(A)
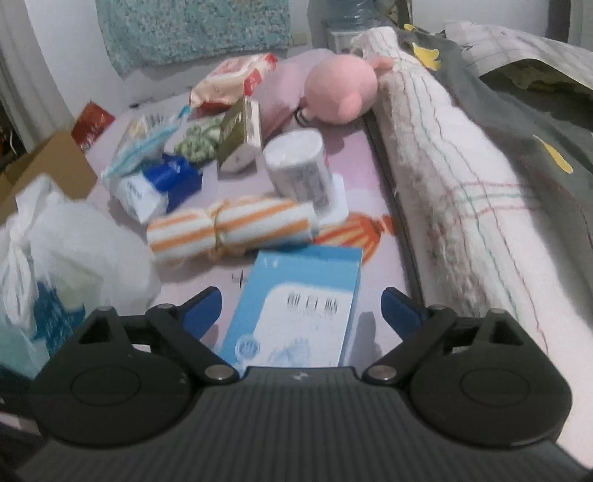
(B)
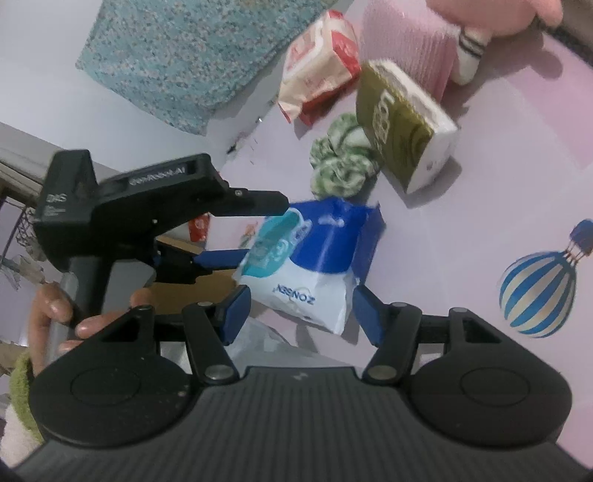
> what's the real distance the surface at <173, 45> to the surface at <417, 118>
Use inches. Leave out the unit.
60.4
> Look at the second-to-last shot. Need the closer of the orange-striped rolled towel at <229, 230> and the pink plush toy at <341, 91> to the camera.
orange-striped rolled towel
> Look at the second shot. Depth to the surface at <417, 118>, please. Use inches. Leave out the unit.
5.5
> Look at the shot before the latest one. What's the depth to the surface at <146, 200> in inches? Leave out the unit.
9.0
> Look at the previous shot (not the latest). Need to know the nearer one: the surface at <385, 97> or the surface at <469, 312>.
surface at <469, 312>
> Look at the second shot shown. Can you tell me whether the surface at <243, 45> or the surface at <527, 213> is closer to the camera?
surface at <527, 213>
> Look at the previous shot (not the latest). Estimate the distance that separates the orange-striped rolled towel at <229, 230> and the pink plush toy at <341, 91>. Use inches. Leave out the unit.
7.2
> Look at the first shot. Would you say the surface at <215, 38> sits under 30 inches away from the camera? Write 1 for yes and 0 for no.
0
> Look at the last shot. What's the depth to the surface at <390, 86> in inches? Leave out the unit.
5.9
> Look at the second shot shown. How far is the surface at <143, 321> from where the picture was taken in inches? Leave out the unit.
2.9
